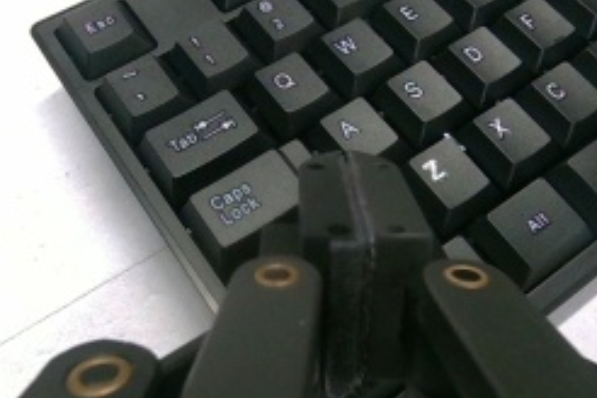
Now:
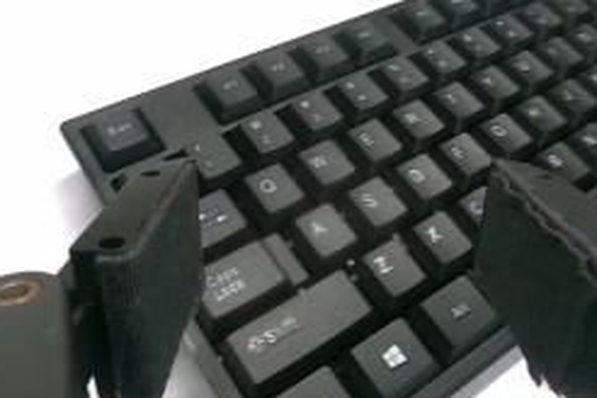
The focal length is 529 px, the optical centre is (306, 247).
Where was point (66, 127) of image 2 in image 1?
[37, 30]
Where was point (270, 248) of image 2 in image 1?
[290, 158]
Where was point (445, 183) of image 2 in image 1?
[511, 62]
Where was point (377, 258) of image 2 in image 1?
[426, 162]
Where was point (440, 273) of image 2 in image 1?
[509, 176]
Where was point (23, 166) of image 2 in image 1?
[1, 85]
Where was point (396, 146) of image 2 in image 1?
[446, 20]
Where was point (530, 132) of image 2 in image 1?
out of view
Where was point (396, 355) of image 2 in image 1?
hidden
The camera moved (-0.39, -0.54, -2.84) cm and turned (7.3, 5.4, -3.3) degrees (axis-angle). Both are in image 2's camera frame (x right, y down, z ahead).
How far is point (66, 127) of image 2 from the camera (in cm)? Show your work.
In image 1: (37, 30)
Lens distortion: small
With the camera's turn undone = (37, 30) rotated by (-7.3, -5.4, 3.3) degrees = (-3, 80)
Shift in x = -3 - 66 = -69 px
Pixels from centre = -3 - 306 = -309 px
Depth = (focal length · move right - pixels from centre · move ahead) / shift = (529 · (-0.39) - (-309) · (-2.84)) / (-69) = (-206.31 - 877.56) / (-69) = -1083.87 / (-69) = 15.7 cm
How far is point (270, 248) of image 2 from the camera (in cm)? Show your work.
In image 1: (290, 158)
Lens distortion: small
With the camera's turn undone = (290, 158) rotated by (-7.3, -5.4, 3.3) degrees = (244, 224)
Shift in x = 244 - 270 = -26 px
Pixels from centre = 244 - 306 = -62 px
Depth = (focal length · move right - pixels from centre · move ahead) / shift = (529 · (-0.39) - (-62) · (-2.84)) / (-26) = (-206.31 - 176.08) / (-26) = -382.39 / (-26) = 14.7 cm
